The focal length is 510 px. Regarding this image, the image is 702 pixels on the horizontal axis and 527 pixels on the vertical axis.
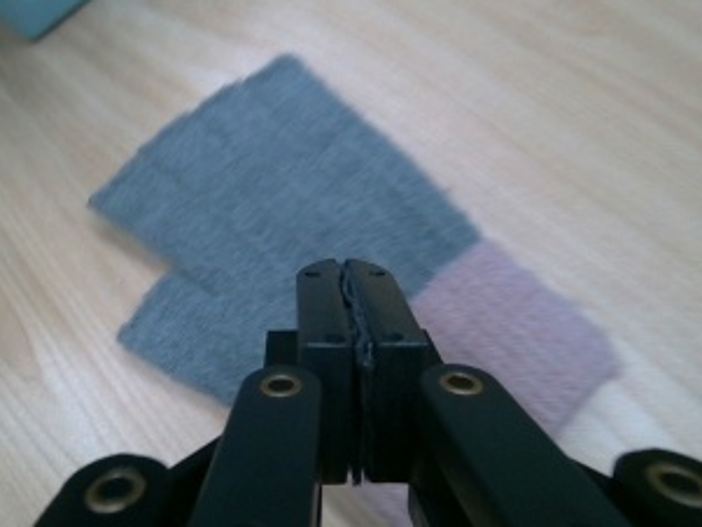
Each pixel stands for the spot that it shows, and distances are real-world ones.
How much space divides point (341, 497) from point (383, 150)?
10.9 centimetres

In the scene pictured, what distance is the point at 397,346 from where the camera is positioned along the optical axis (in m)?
0.074

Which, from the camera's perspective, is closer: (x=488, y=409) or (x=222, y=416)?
(x=488, y=409)

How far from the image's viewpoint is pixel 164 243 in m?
0.158

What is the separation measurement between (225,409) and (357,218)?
0.072 m

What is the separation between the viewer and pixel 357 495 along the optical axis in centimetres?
14.0

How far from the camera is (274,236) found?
0.161m

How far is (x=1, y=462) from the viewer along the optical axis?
13.9cm

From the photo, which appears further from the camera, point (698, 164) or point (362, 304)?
point (698, 164)

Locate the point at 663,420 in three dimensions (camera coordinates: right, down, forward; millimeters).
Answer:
(90, 46, 156)

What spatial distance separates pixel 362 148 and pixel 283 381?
119 millimetres

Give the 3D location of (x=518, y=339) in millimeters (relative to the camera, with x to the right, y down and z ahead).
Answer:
(50, 23, 159)

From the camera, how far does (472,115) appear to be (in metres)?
0.191

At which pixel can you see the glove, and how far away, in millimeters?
(281, 232), 162 millimeters

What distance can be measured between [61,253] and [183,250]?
0.148ft

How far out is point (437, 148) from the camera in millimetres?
185

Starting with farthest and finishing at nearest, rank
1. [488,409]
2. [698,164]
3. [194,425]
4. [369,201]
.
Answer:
[698,164] > [369,201] > [194,425] > [488,409]

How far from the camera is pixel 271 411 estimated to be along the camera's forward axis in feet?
0.206
